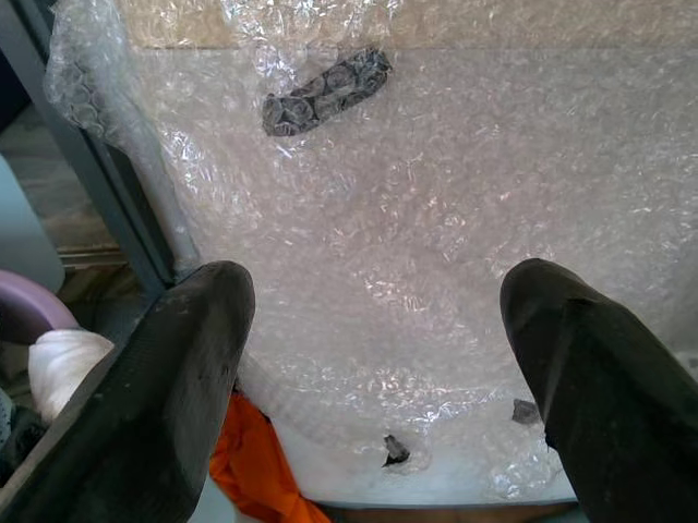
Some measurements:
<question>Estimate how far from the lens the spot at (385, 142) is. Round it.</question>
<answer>18 centimeters</answer>
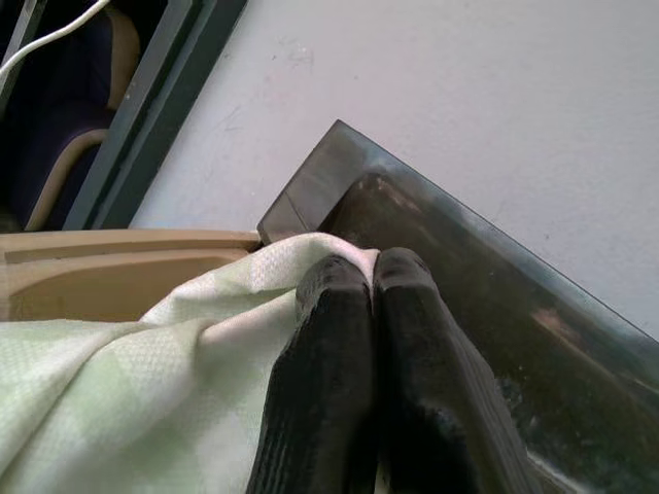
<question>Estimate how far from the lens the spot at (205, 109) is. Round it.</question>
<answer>64 centimeters</answer>
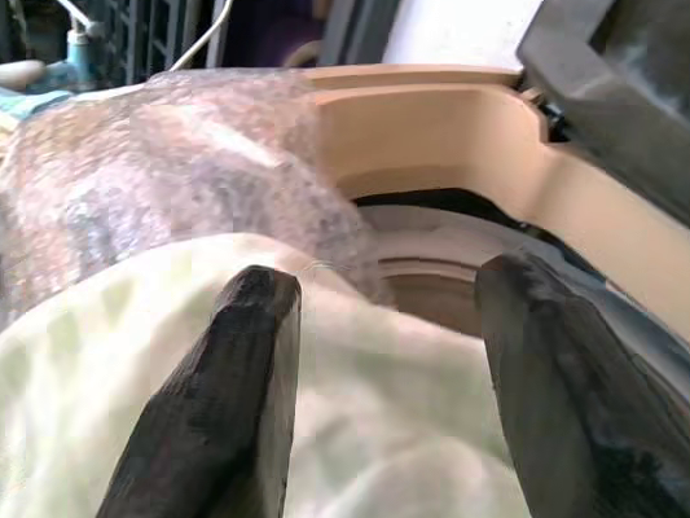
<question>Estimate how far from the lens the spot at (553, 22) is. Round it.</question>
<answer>38 centimeters</answer>
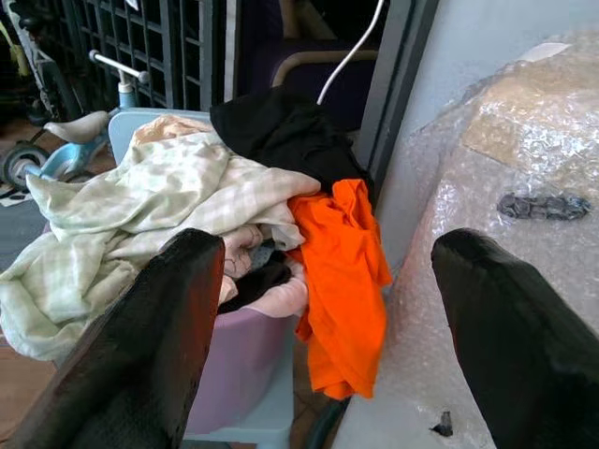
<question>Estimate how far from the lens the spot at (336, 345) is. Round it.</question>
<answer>36 centimeters</answer>
